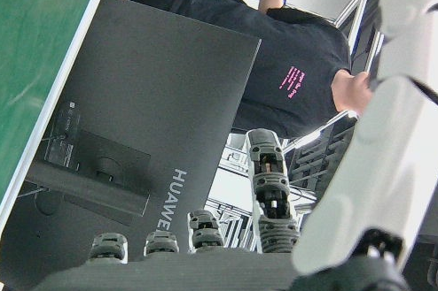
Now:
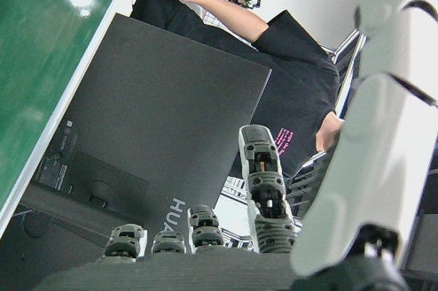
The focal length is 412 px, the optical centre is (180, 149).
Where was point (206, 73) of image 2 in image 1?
[198, 48]
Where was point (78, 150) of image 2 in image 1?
[82, 130]
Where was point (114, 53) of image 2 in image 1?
[110, 34]
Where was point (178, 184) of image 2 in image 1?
[179, 156]
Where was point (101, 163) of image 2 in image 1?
[105, 140]
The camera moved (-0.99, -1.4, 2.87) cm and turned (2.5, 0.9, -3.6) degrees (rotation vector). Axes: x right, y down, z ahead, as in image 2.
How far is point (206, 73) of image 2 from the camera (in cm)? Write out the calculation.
Same point in image 1: (198, 48)
Lens distortion: small
Without the rotation = (198, 48) rotated by (-2.5, -0.9, 3.6) degrees = (197, 68)
Disparity in x = 197 − 206 = -9 px, too small to triangulate
Depth ≈ 57.3 cm
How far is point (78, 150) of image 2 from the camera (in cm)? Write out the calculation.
Same point in image 1: (82, 130)
Lens distortion: small
Without the rotation = (82, 130) rotated by (-2.5, -0.9, 3.6) degrees = (76, 142)
Disparity in y = 142 − 150 = -8 px, too small to triangulate
Depth ≈ 62.1 cm
